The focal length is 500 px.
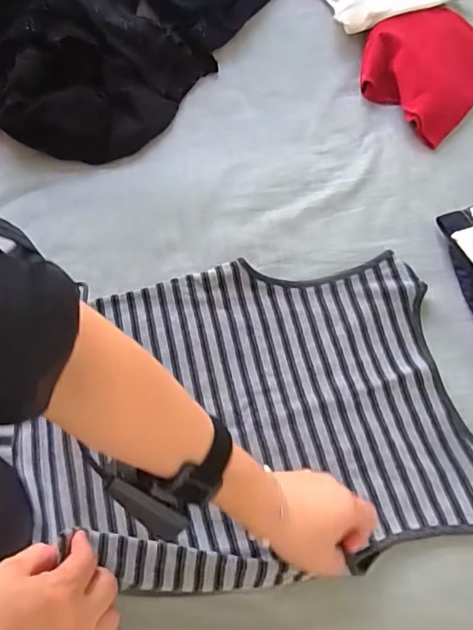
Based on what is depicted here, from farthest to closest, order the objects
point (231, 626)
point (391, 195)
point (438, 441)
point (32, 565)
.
point (391, 195) > point (438, 441) > point (231, 626) > point (32, 565)

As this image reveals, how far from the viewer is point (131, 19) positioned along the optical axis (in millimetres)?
635

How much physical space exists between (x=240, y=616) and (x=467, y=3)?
0.850 meters

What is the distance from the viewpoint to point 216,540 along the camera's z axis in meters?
0.497

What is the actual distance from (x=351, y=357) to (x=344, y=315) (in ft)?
0.149

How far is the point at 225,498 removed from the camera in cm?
40.0

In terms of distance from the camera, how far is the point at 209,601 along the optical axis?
1.608 feet

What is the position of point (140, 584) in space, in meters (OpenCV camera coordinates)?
(-0.085, 0.222, 0.465)

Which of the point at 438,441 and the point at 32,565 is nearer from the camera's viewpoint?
the point at 32,565

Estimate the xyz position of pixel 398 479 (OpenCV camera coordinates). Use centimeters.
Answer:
(14.6, 14.7, 54.0)

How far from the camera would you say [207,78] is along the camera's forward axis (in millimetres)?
677

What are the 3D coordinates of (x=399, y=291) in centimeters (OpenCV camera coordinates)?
(17.4, -3.2, 59.2)

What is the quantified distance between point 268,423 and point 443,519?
0.170m

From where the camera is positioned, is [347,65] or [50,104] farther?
[347,65]

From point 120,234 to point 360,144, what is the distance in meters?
0.336

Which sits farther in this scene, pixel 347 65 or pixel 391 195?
pixel 347 65

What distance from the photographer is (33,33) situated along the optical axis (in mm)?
594

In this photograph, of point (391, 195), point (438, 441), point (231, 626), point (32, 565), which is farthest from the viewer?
point (391, 195)

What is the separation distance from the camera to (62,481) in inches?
19.01

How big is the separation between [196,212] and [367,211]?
0.678ft

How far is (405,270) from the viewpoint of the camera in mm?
596

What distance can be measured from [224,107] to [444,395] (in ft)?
1.438

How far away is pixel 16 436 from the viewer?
0.501 meters
